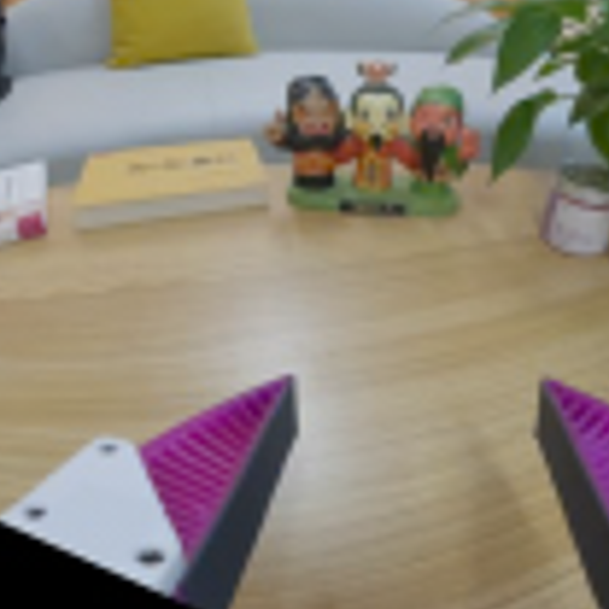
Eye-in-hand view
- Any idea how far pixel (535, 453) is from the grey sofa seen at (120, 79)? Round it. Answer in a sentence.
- The distance from pixel (535, 453) to the grey sofa seen at (120, 79) is 114 centimeters.
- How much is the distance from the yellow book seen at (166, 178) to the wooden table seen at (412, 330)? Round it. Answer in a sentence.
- Measured point to point, the yellow book seen at (166, 178) and the wooden table seen at (412, 330) are 29 centimeters apart.
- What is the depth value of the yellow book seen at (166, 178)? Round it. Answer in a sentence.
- Looking through the camera, the yellow book seen at (166, 178) is about 50 centimeters away.
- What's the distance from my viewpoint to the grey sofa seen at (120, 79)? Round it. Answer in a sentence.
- The camera sees the grey sofa seen at (120, 79) at a depth of 106 centimeters.
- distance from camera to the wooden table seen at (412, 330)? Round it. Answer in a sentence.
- Looking through the camera, the wooden table seen at (412, 330) is about 36 centimeters away.
